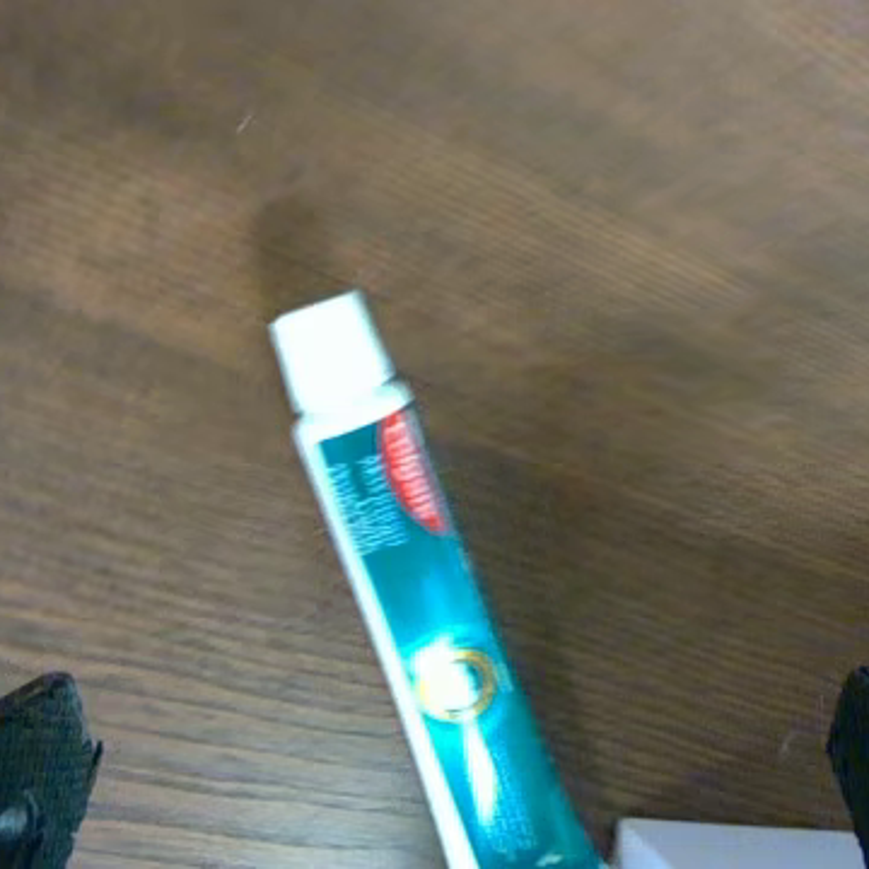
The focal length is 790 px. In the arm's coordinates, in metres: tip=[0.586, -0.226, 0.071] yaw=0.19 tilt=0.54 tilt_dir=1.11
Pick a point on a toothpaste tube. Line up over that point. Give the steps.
Toothpaste tube: at (503, 812)
Going straight down, the gripper lands at: (364, 605)
Offset right in the picture ≈ 0.029 m
Offset up in the picture ≈ -0.045 m
Picture right, in the arm's axes = (cos(yaw), sin(yaw)) = (cos(0.19), sin(0.19)) = (0.982, 0.189)
Picture up, in the arm's axes = (-sin(yaw), cos(yaw)) = (-0.189, 0.982)
Move = offset right × picture right + offset up × picture up = 0.029 × (0.982, 0.189) + (-0.045) × (-0.189, 0.982) = (0.037, -0.039) m
Goal = tip + move = (0.586, -0.226) + (0.037, -0.039) = (0.623, -0.265) m
Distance to move = √(0.037² + (-0.039)²) = 0.054 m
Lined up to begin with (within 0.02 m)? 0.054 ≥ 0.02, so no
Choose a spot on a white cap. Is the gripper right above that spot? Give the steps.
White cap: at (331, 353)
Going straight down, the gripper lands at: (364, 605)
Offset right in the picture ≈ -0.006 m
Offset up in the picture ≈ 0.047 m
Picture right, in the arm's axes = (cos(yaw), sin(yaw)) = (cos(0.19), sin(0.19)) = (0.982, 0.189)
Picture up, in the arm's axes = (-sin(yaw), cos(yaw)) = (-0.189, 0.982)
Move = offset right × picture right + offset up × picture up = -0.006 × (0.982, 0.189) + 0.047 × (-0.189, 0.982) = (-0.015, 0.045) m
Goal = tip + move = (0.586, -0.226) + (-0.015, 0.045) = (0.571, -0.181) m
Distance to move = √((-0.015)² + 0.045²) = 0.047 m
Lined up (within 0.02 m)? 0.047 ≥ 0.02, so no
